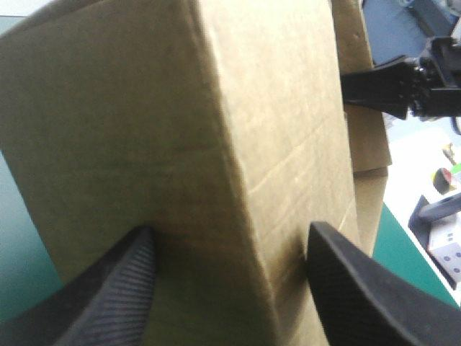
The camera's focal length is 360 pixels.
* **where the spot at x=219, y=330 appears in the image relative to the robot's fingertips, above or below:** below
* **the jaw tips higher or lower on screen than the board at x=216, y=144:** lower
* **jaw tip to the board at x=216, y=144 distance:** 1.8 inches
